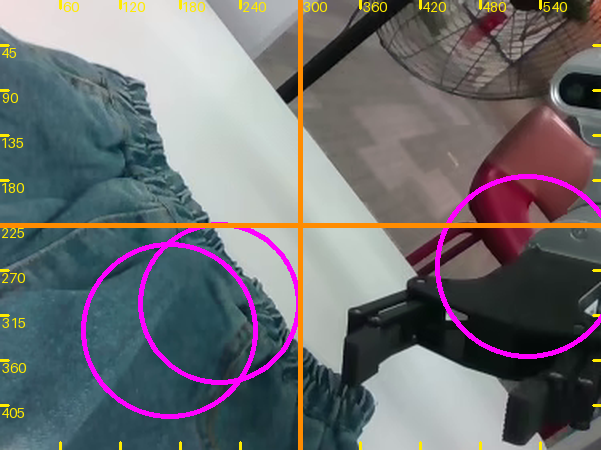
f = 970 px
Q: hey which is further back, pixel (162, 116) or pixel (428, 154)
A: Pixel (428, 154)
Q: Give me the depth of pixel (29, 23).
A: 55.1 cm
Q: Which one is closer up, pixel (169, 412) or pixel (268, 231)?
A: Pixel (169, 412)
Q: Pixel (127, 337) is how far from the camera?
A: 39.2 cm
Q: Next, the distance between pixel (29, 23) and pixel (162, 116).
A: 10.0 cm
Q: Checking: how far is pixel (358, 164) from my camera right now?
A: 259.5 cm
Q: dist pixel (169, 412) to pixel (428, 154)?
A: 292.6 cm
